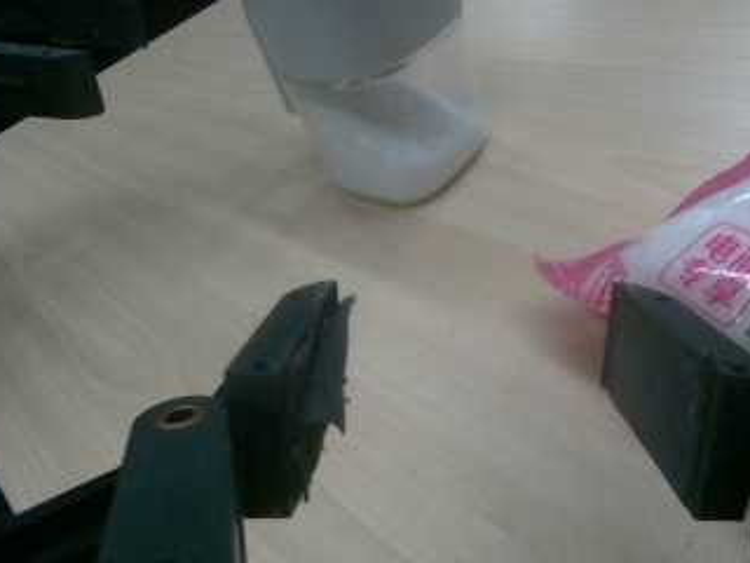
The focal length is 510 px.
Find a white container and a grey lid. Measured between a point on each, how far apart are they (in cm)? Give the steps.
White container: at (376, 80), depth ≈ 20.0 cm
Grey lid: at (333, 41), depth ≈ 18.6 cm
Offset across the image ≈ 1.7 cm
Depth offset = 20.0 - 18.6 = 1.4 cm
Distance = sqrt(offset across the image^2 + depth offset^2) = sqrt(1.7^2 + 1.4^2) = 2.2 cm
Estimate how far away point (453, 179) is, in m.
0.251
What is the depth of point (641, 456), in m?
0.144
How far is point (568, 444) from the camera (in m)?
0.152
